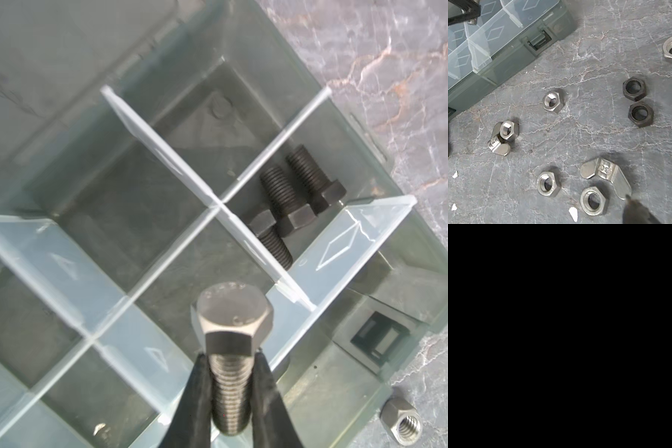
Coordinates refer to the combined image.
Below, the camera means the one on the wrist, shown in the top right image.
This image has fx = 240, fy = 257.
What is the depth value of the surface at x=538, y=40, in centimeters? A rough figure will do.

The distance between the lens and the surface at x=538, y=40 is 31 cm.

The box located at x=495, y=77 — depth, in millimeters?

The distance from the camera to the box located at x=495, y=77 is 332 mm.

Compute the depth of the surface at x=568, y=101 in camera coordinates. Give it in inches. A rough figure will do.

In this image, the depth of the surface at x=568, y=101 is roughly 12 in.

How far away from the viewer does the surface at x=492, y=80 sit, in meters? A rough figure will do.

The z-distance from the camera to the surface at x=492, y=80 is 0.34 m.

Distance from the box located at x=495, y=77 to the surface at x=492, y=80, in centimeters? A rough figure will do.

As the crow flies, the surface at x=492, y=80 to the box located at x=495, y=77 is 1 cm.

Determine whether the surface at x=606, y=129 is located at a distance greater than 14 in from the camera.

no

